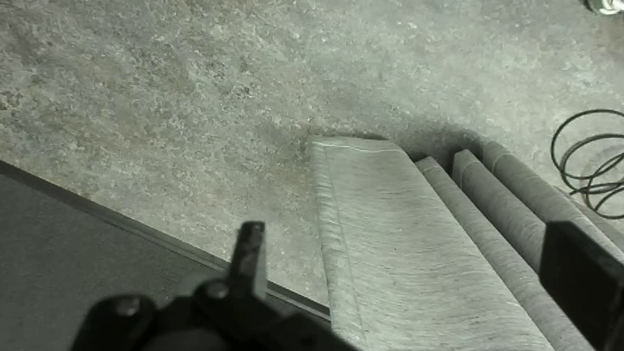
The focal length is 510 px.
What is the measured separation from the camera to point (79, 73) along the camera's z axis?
1.271m

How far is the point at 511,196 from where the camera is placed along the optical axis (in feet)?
3.027

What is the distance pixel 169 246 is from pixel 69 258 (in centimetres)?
29.7

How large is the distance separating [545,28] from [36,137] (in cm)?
129.1

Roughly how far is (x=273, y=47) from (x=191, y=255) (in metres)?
0.627

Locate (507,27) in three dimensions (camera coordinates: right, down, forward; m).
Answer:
(0.449, -0.341, 1.194)

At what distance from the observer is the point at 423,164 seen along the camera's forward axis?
1.199m

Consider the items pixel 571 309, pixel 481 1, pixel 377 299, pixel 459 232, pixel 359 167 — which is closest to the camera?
pixel 571 309

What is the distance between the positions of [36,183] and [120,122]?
12.36 inches

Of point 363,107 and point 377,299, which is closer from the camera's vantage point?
point 377,299

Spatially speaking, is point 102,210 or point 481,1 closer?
point 481,1

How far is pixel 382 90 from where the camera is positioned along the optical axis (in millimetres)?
1263

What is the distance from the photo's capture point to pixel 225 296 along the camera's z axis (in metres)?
0.113

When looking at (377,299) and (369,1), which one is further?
(369,1)

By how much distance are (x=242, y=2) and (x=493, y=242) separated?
793 millimetres

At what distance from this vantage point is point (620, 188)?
1.252m

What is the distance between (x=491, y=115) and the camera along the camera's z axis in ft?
4.167

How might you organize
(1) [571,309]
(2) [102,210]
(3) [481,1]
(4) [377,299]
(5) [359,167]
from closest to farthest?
(1) [571,309], (4) [377,299], (5) [359,167], (3) [481,1], (2) [102,210]

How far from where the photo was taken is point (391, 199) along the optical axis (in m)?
0.859

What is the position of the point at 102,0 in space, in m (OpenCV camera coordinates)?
(-0.495, -0.415, 1.206)

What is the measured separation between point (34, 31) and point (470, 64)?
106.0cm

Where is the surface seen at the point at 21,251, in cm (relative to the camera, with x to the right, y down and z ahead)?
(-82.9, 21.8, 145.3)

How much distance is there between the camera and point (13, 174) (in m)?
1.384
